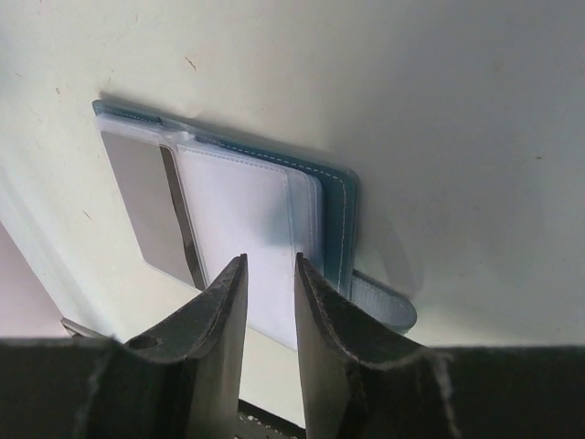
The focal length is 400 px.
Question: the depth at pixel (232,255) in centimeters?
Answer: 17.6

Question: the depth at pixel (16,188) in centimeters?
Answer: 45.3

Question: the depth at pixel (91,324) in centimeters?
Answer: 56.0

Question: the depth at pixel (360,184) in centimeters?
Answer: 12.3

